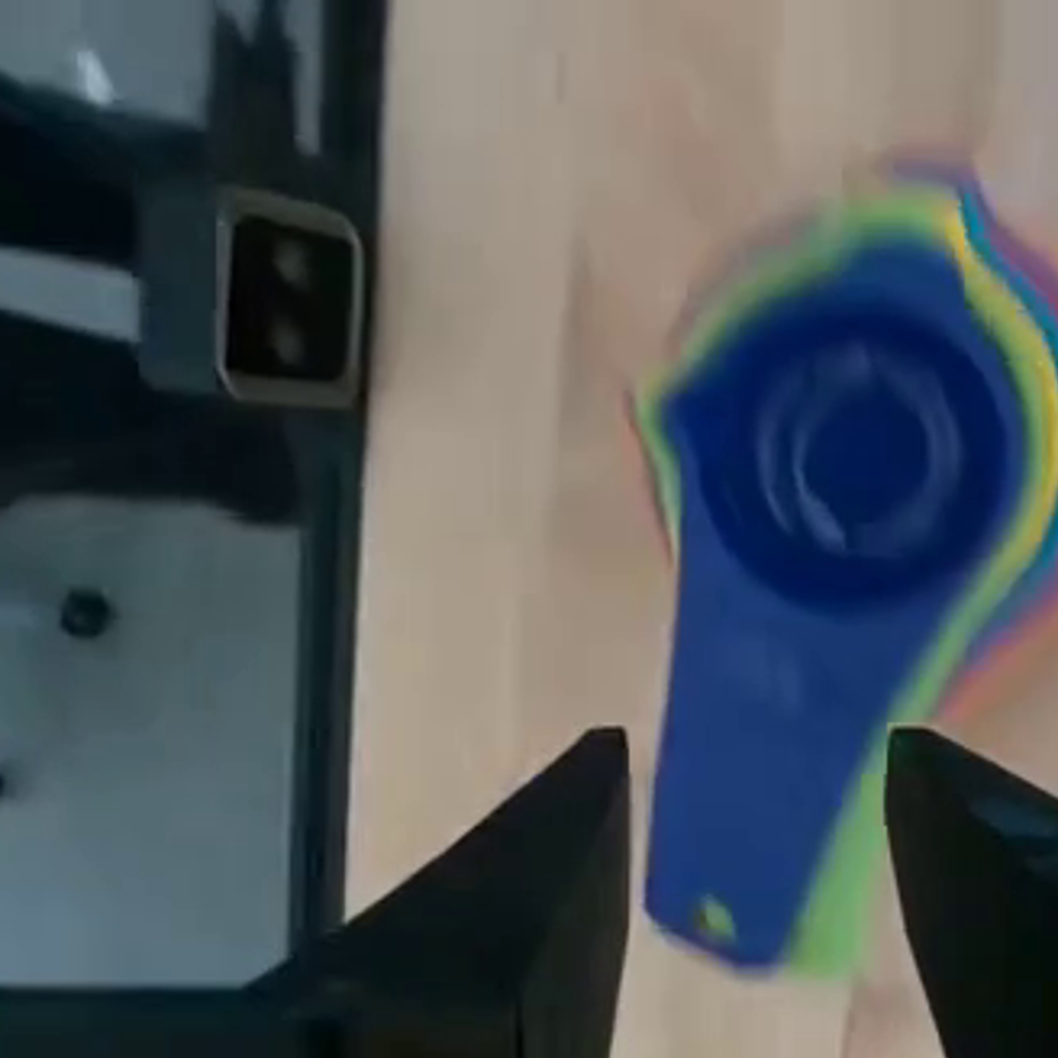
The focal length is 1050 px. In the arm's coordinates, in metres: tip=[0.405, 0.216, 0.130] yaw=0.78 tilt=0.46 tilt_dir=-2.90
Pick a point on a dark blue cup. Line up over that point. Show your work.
Dark blue cup: at (817, 514)
Where the gripper would land: (891, 659)
Gap right in the image ≈ -0.015 m
Gap up in the image ≈ 0.022 m
Image right, in the arm's axes = (cos(yaw), sin(yaw)) = (cos(0.78), sin(0.78)) = (0.711, 0.703)
Image up, in the arm's axes = (-sin(yaw), cos(yaw)) = (-0.703, 0.711)
Move = gap right * image right + gap up * image up = -0.015 * (0.711, 0.703) + 0.022 * (-0.703, 0.711) = (-0.026, 0.005) m
New position = tip + move = (0.405, 0.216) + (-0.026, 0.005) = (0.379, 0.221) m
Length of the move = sqrt((-0.026)^2 + 0.005^2) = 0.026 m
Lined up already (within 0.02 m)? 0.026 >= 0.02, so no
